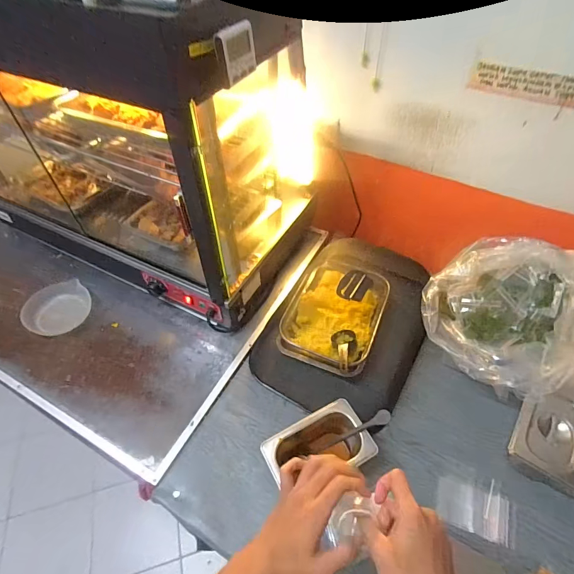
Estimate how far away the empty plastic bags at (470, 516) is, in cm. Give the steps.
Edge pixels: (436, 509), (513, 509)
Real size: about 13.8 cm
Size in the image = 513 - 436 = 77 px
Focal length: about 360 px
Distance = focal length * real size / size in the image = 360 * 13.8 / 77 = 64.5 cm
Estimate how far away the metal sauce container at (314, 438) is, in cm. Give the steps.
Edge pixels: (271, 474), (363, 422)
Real size: about 19.3 cm
Size in the image = sqrt((363 - 271)^2 + (474 - 422)^2) = 106 px
Distance = focal length * real size / size in the image = 360 * 19.3 / 106 = 65.5 cm
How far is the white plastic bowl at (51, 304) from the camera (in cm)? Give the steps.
Edge pixels: (23, 326), (90, 293)
Real size: about 19.2 cm
Size in the image = sqrt((90 - 23)^2 + (326 - 293)^2) = 75 px
Distance = focal length * real size / size in the image = 360 * 19.2 / 75 = 92.2 cm
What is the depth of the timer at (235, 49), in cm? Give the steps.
Edge pixels: (230, 25), (243, 79)
Real size: about 7.4 cm
Size in the image = sqrt((243 - 230)^2 + (79 - 25)^2) = 56 px
Distance = focal length * real size / size in the image = 360 * 7.4 / 56 = 47.6 cm
